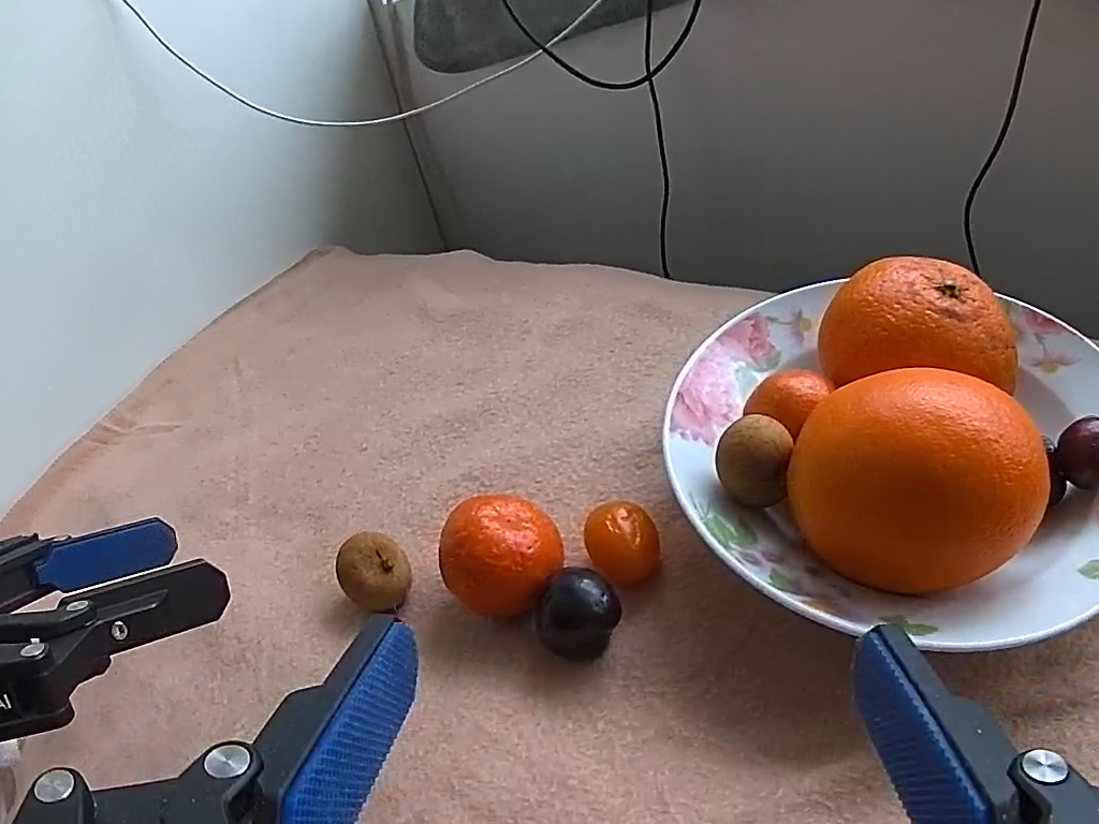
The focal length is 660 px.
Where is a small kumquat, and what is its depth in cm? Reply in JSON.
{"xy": [623, 541], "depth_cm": 20.5}
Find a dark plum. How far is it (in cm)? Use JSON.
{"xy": [580, 614], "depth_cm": 18.4}
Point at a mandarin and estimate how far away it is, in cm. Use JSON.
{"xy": [502, 555], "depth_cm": 19.5}
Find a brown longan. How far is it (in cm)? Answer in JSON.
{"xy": [374, 571], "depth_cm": 21.1}
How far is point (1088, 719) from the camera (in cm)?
14.4
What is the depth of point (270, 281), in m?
0.466
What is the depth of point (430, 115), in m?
0.523
